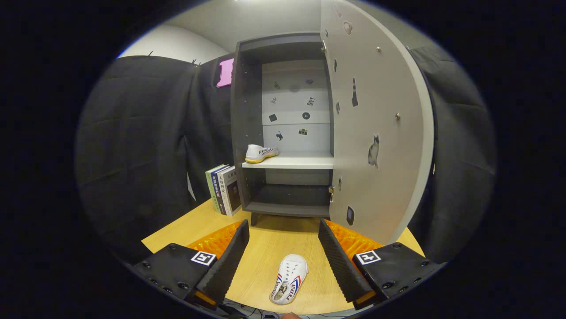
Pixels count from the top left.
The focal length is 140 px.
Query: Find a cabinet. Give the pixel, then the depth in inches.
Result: (283, 123), 27.8 in
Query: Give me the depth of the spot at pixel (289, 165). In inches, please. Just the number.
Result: 18.5
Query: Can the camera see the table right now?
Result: yep
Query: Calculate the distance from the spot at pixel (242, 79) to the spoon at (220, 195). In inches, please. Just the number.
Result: not in frame
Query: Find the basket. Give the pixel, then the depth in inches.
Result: basket not found
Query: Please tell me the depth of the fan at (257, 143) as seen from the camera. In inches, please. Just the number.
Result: no fan in view
